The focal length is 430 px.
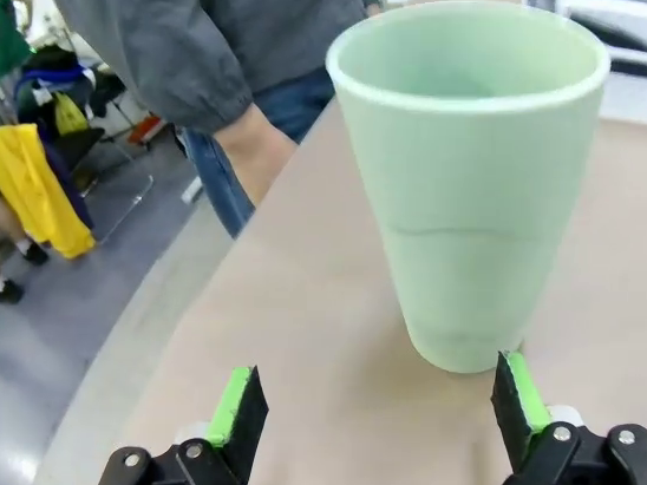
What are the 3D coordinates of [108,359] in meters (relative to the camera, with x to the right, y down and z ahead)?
(-0.672, 0.360, 1.183)

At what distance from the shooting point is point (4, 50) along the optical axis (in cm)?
165.5

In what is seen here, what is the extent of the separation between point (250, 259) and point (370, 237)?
3.34 inches

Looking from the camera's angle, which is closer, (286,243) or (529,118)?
(529,118)

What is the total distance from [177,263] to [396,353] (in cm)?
130.1

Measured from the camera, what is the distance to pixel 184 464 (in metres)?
0.087

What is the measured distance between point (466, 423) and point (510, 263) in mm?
96

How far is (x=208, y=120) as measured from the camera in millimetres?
397

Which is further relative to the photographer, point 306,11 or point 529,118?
point 306,11

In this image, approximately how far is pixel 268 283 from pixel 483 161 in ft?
0.652

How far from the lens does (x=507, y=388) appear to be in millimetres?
116

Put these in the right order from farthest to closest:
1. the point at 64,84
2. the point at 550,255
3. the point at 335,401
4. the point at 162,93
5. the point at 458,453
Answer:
the point at 64,84, the point at 162,93, the point at 335,401, the point at 458,453, the point at 550,255

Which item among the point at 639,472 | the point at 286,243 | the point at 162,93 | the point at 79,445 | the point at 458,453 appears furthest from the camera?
the point at 79,445

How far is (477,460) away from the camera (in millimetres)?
172

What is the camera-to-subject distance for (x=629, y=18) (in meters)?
0.345

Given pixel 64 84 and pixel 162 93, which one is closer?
pixel 162 93

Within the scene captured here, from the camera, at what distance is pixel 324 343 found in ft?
0.778

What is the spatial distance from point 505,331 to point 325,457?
105 millimetres

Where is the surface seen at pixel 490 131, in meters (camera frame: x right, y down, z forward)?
(0.040, -0.027, 0.094)

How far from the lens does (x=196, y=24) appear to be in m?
0.347

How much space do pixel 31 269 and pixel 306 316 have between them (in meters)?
1.906

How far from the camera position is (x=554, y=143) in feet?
0.320

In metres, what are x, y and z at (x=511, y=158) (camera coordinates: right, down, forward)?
(0.048, -0.021, 0.100)
